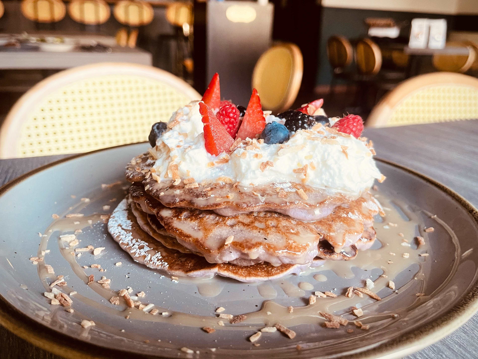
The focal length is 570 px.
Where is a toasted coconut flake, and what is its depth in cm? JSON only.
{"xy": [334, 318], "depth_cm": 24.0}
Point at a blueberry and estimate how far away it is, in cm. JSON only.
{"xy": [275, 133], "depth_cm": 29.3}
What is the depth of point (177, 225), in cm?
27.6
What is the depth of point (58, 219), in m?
0.308
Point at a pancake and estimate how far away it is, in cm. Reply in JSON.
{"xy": [263, 231], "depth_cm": 27.1}
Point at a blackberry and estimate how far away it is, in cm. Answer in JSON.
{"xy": [297, 120], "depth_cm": 30.5}
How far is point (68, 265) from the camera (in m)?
0.270
